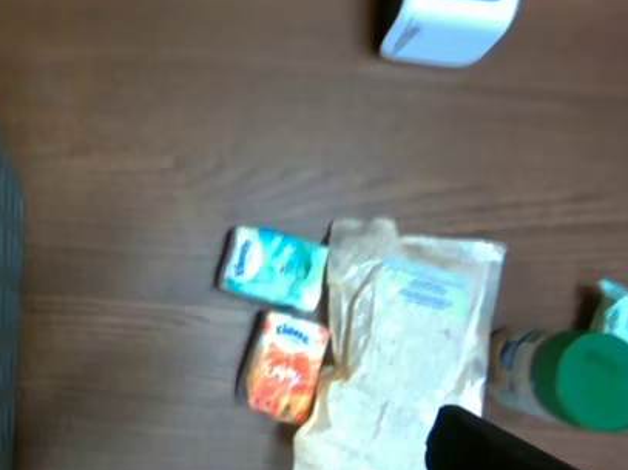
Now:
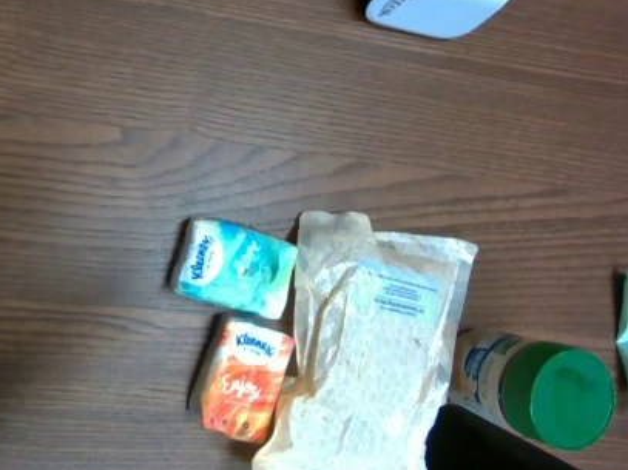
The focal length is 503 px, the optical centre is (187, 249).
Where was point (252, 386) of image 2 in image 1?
[292, 371]
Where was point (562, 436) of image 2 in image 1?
[596, 418]
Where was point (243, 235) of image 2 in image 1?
[278, 238]
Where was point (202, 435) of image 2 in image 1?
[250, 418]
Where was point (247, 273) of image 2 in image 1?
[283, 271]
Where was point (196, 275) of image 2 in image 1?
[238, 273]
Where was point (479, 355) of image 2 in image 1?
[511, 347]
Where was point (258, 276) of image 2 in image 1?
[293, 273]
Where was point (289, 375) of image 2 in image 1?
[326, 363]
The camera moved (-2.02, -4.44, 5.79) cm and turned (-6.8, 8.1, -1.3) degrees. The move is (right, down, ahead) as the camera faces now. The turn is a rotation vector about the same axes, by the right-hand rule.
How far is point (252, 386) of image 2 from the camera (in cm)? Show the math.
Match in image 1: (292, 371)
Lens distortion: small
Without the rotation = (292, 371) rotated by (6.8, -8.1, 1.3) degrees = (216, 309)
Disparity in y = 309 − 386 = -77 px
Pixels from centre = 309 − 249 = 60 px
Depth = (focal length × move down − pixels from centre × move ahead) / disparity = (503 × (-4.44) − 60 × 5.79) / (-77) = (-2233.32 − 347.4) / (-77) = -2580.72 / (-77) = 33.5 cm
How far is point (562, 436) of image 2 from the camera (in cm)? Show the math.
Match in image 1: (596, 418)
Lens distortion: too large to triangulate
Estimated depth ≈ 31.6 cm
